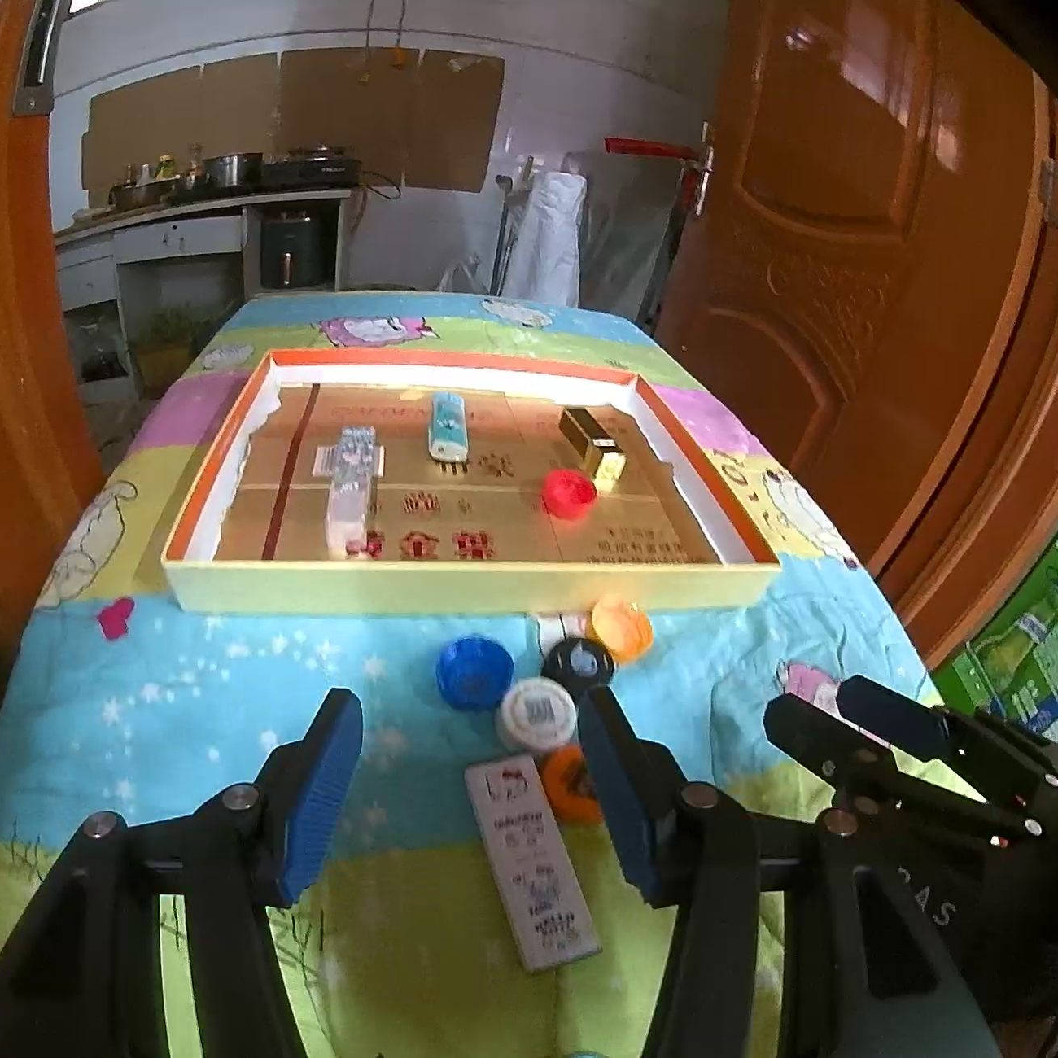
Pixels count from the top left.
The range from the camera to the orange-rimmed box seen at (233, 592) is 19.3 cm.
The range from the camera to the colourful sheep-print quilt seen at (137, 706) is 16.4 cm.
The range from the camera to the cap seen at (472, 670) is 19.3 cm.
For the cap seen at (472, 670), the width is 3.1 cm.
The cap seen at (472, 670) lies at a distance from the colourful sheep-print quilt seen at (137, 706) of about 14.0 cm.
